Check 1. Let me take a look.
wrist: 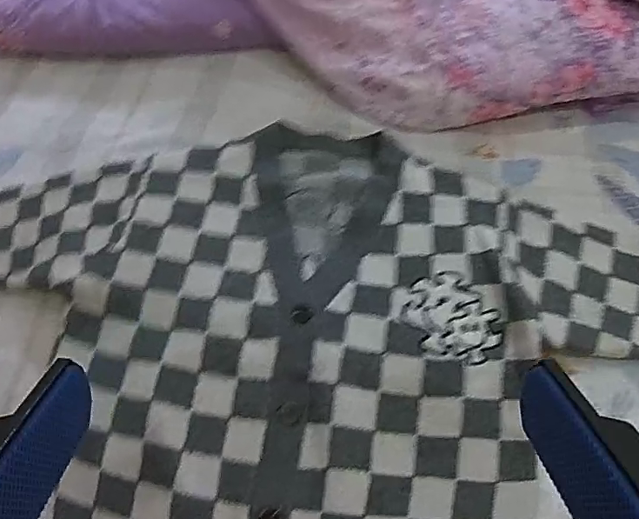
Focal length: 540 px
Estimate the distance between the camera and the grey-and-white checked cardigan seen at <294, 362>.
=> Estimated at 586 millimetres.
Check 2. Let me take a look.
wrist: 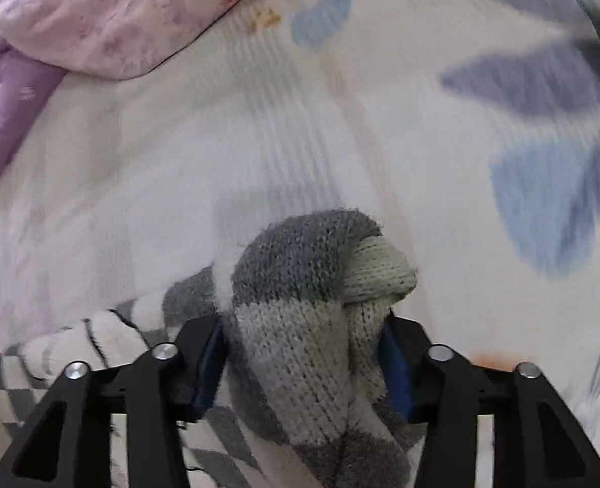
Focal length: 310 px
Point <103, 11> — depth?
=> It's 262 millimetres away.
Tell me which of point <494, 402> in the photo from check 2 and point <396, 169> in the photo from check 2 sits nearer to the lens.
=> Point <494, 402> in the photo from check 2 is nearer the lens.
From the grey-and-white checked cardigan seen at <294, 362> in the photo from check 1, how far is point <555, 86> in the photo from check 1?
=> Looks like 557 millimetres.
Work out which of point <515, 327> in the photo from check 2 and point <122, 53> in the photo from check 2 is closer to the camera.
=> The closer one is point <515, 327> in the photo from check 2.
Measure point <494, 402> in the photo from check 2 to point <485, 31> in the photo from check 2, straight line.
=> I get 303 millimetres.
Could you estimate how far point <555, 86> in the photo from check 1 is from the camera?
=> 735 millimetres.
